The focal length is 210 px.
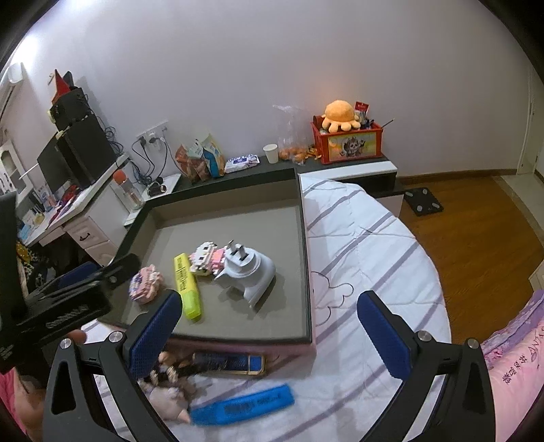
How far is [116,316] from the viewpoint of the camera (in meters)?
0.234

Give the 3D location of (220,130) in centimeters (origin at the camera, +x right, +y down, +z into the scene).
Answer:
(-26.4, -56.7, 104.8)

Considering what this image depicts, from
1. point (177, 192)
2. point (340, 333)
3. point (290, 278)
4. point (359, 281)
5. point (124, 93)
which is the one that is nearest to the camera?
point (340, 333)

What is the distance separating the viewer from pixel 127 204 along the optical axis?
1037 mm

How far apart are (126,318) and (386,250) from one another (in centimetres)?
37.3

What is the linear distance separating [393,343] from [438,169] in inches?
70.36

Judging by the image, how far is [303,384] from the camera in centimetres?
15.5

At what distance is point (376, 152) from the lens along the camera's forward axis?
908mm

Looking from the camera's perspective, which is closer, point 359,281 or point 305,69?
point 359,281

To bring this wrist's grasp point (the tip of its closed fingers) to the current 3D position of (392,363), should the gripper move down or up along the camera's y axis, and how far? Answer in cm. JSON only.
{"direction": "down", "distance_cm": 1.8}

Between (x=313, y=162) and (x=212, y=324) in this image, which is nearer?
(x=212, y=324)

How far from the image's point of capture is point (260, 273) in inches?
8.32

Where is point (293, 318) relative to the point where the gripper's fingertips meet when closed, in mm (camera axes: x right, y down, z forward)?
(26, 52, 75)

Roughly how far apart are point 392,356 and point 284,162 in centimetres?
107.4

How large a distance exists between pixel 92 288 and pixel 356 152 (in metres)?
1.073

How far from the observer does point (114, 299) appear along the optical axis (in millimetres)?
240

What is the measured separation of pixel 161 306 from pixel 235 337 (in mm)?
139

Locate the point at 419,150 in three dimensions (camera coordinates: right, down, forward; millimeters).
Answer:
(1049, -574, 1092)

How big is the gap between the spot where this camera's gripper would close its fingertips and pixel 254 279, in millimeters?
79

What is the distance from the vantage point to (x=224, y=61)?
76.8 cm

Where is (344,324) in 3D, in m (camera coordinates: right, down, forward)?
(0.076, 0.092, 0.186)

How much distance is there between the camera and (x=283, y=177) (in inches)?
12.03

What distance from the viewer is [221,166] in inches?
42.94

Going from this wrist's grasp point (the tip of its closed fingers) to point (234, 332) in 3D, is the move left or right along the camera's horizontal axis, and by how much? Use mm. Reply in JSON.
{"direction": "left", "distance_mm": 37}

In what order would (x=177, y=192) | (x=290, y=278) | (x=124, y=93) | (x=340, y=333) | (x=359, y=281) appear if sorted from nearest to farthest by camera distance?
(x=340, y=333) < (x=359, y=281) < (x=290, y=278) < (x=177, y=192) < (x=124, y=93)

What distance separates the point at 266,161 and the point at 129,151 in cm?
90.9

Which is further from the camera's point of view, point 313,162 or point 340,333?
point 313,162
